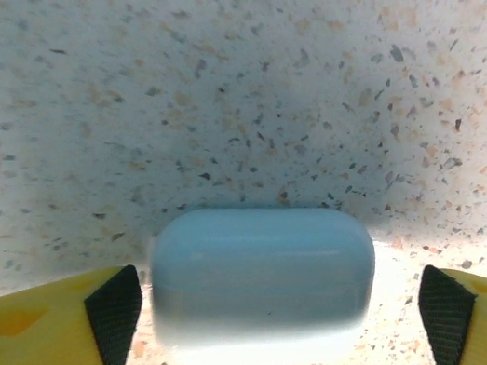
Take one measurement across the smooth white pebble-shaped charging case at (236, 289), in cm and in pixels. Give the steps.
Real size ≈ 5.6 cm
Endpoints: (153, 291), (371, 286)
Apparent size = √((371 − 153)² + (291 − 286)²) = 218 px
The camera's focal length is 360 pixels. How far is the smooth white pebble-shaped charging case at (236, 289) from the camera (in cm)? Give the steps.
Distance from the camera = focal length × real size ÷ apparent size = 360 × 5.6 ÷ 218 = 9.2 cm
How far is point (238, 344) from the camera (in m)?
0.094
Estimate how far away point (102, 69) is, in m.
0.091
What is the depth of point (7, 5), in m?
0.085
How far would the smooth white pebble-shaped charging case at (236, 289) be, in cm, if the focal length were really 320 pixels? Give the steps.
Distance from the camera = focal length × real size ÷ apparent size = 320 × 5.6 ÷ 218 = 8.2 cm
